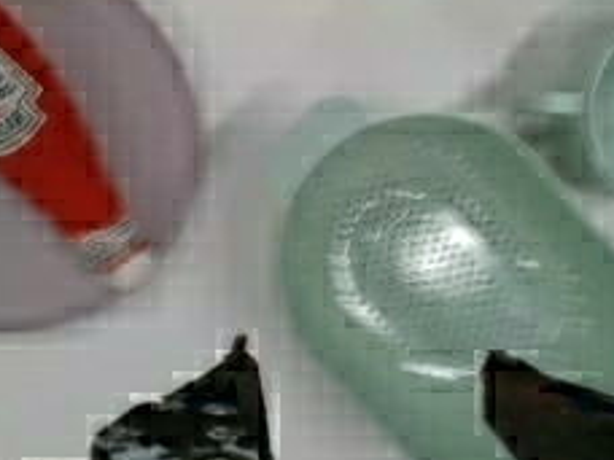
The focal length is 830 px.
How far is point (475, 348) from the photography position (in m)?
0.558

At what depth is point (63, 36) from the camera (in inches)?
20.43

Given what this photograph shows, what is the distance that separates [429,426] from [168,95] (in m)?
0.271

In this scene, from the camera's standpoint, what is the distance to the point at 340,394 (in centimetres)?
56.4

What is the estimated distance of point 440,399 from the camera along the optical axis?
550mm

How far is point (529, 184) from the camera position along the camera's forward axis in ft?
1.772

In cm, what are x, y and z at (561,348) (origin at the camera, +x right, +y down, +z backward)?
(16.3, 7.7, -55.9)

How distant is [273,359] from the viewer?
557mm

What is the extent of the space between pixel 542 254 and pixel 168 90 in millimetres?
263

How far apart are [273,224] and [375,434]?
0.516 ft

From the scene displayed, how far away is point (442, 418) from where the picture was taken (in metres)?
0.544

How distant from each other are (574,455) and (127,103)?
0.431 m

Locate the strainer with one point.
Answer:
[442, 254]

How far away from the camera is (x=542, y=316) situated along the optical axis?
0.560 metres

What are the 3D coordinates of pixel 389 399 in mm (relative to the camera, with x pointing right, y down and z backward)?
(52, 109, -541)
